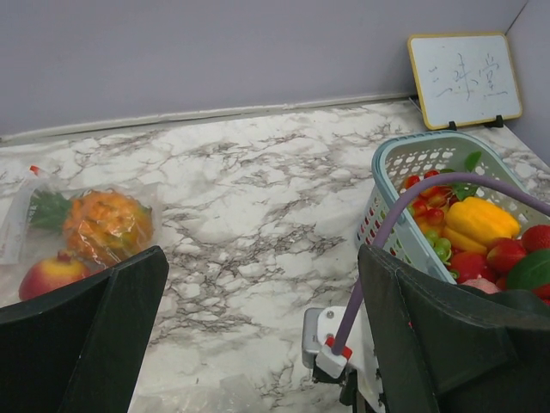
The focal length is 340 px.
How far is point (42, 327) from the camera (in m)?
0.070
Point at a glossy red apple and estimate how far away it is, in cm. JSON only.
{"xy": [54, 273], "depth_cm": 38.5}
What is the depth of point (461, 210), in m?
0.459
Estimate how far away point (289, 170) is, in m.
0.630
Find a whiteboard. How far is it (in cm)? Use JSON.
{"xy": [467, 86], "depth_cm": 76.9}
